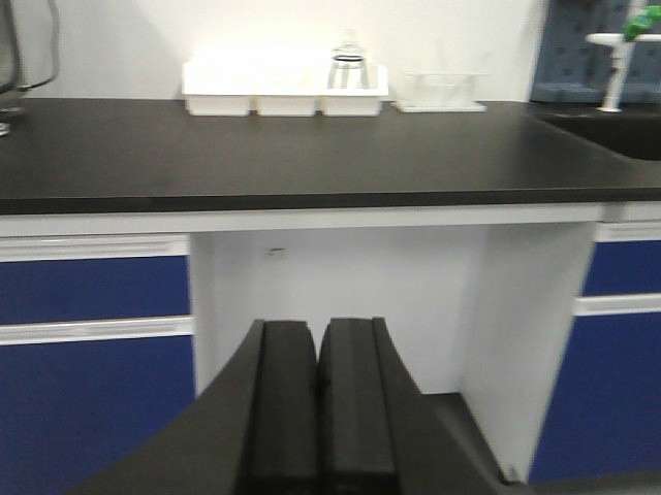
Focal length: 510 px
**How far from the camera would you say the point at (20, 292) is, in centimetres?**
About 75.1 cm.

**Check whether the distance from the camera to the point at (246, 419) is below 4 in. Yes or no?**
Yes.

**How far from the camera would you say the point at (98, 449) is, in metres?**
About 0.878 m.

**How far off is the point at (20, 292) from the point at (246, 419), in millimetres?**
About 795 mm.

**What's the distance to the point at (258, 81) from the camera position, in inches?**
About 46.0 in.

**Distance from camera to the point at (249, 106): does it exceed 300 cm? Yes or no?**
No.

